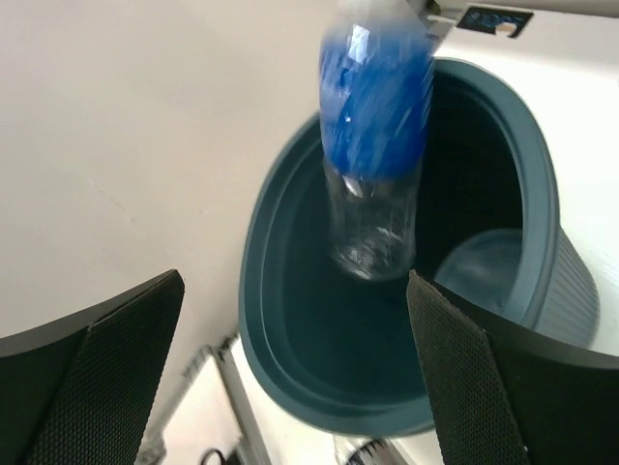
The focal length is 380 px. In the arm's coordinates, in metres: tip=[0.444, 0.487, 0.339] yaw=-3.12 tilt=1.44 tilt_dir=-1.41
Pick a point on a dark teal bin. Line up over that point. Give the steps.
Dark teal bin: at (327, 336)
Where the gripper would land: (548, 374)
Offset right in the picture ≈ -0.109 m
Offset up in the picture ≈ 0.020 m
Picture right, in the arm's axes = (cos(yaw), sin(yaw)) = (cos(-3.12), sin(-3.12)) = (-1.000, -0.022)
Picture up, in the arm's axes = (-sin(yaw), cos(yaw)) = (0.022, -1.000)
Move = offset right × picture right + offset up × picture up = -0.109 × (-1.000, -0.022) + 0.020 × (0.022, -1.000) = (0.109, -0.018) m
Target = tip + move = (0.444, 0.487) + (0.109, -0.018) = (0.553, 0.469) m
Distance to move = √(0.109² + (-0.018)²) = 0.110 m
Already lined up (within 0.02 m)? 0.110 ≥ 0.02, so no
